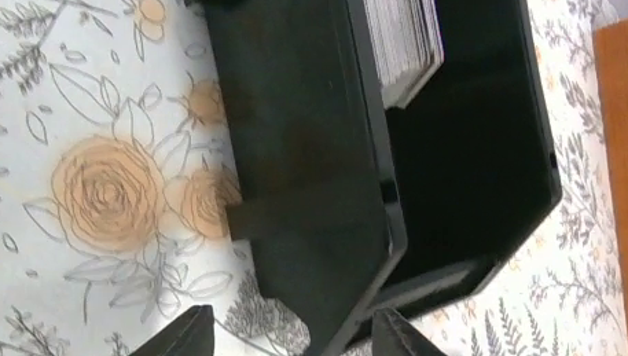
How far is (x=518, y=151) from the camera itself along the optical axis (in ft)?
0.85

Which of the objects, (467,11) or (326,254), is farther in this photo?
(467,11)

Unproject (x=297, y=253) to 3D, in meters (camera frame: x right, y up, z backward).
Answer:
(-0.006, -0.027, -0.207)

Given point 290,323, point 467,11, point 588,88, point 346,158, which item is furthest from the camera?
point 588,88

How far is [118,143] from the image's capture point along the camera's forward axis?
202mm

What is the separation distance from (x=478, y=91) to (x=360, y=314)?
12.8 cm

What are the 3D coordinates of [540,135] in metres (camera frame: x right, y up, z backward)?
(0.094, 0.017, -0.251)

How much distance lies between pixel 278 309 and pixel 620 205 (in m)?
0.38

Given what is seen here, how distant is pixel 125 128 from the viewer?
20.5 centimetres

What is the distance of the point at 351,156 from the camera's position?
181 mm

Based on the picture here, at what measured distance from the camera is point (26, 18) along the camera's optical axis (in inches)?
7.44

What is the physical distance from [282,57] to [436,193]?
11.7cm

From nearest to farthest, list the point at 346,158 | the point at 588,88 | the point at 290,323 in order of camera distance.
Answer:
the point at 346,158 < the point at 290,323 < the point at 588,88

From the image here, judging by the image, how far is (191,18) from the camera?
0.766 ft

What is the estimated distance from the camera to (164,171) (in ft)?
0.70

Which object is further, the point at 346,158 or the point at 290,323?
the point at 290,323

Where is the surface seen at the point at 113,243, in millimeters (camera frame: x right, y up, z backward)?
(-67, -22, -194)

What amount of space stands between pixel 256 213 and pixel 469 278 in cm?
10.9

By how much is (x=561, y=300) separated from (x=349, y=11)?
315 mm

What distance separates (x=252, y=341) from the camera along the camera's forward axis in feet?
0.74

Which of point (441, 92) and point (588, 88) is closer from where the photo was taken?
point (441, 92)

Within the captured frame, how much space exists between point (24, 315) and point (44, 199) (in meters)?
0.04

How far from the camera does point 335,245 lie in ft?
0.62
